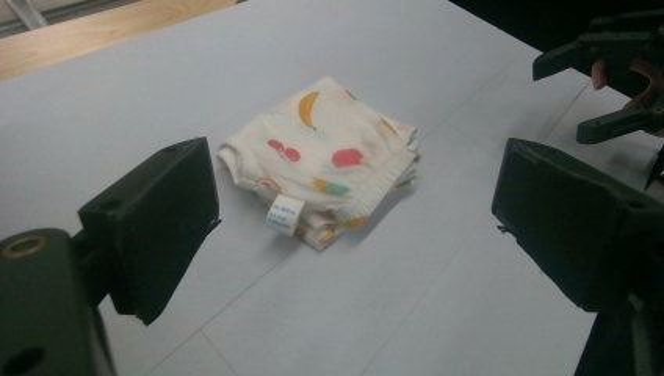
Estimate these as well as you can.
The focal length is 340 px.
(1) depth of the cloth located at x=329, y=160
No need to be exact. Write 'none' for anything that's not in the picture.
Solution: 299 millimetres
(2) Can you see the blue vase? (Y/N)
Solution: N
